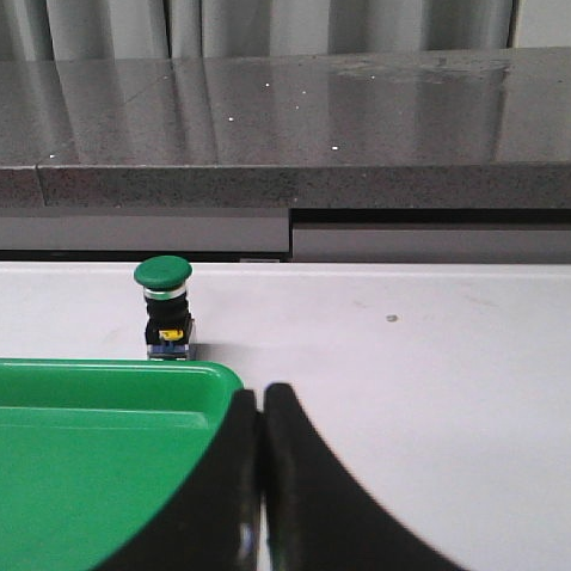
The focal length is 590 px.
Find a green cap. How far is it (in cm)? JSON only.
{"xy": [160, 272], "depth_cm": 38.9}
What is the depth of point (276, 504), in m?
0.08
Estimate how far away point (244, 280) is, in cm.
52.9
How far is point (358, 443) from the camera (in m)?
0.35
